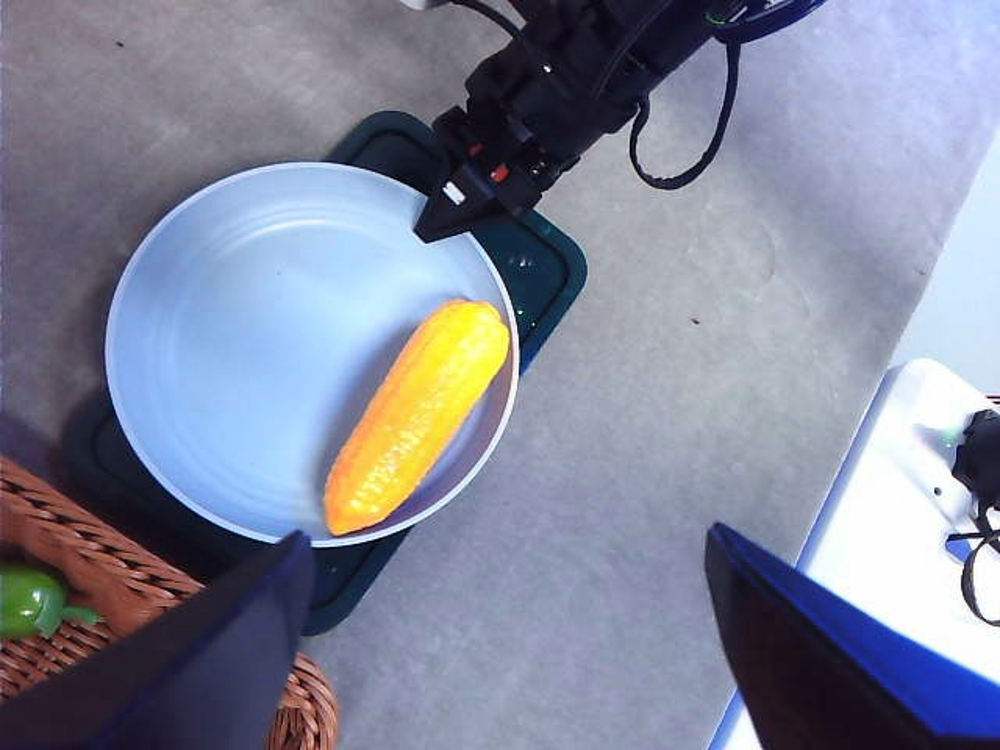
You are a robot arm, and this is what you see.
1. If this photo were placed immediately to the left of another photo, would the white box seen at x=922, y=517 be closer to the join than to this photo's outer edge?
Yes.
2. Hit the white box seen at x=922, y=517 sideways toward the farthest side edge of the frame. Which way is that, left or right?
Left.
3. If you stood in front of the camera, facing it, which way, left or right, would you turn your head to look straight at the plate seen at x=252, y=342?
Right.
